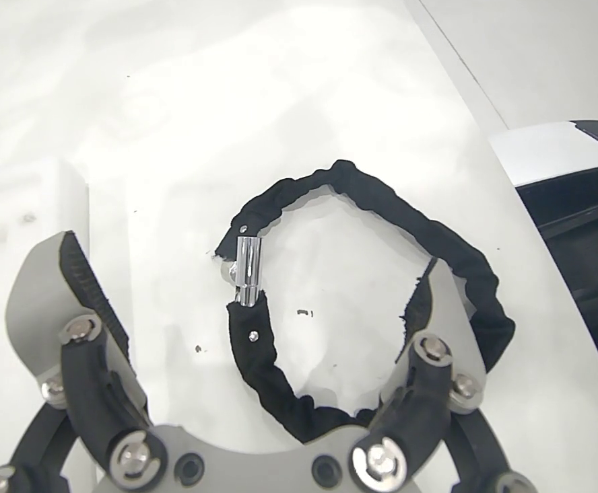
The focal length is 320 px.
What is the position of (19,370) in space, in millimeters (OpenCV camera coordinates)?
(-181, 81, 183)

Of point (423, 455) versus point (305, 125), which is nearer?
point (423, 455)

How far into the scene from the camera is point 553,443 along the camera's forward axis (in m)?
0.221

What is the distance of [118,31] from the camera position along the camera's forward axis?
14.18 inches

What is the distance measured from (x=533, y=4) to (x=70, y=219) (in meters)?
2.075

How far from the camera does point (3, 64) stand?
33.0 centimetres

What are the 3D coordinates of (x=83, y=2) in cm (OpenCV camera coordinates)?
(-28.5, -32.8, 37.8)

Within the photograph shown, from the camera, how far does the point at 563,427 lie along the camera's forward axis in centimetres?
22.6

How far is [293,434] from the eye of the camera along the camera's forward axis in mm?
197

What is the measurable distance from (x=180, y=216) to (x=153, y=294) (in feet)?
0.231

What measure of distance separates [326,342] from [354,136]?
194 mm

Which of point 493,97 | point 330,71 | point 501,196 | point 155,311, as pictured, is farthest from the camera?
point 493,97

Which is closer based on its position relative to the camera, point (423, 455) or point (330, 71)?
point (423, 455)

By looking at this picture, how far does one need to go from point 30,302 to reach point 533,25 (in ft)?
6.506

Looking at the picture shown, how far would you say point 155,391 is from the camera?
21.3 centimetres

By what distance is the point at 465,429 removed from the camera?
7.8 centimetres

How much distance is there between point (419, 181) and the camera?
298 millimetres

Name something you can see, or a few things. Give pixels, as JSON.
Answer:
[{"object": "lock", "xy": [452, 260]}]
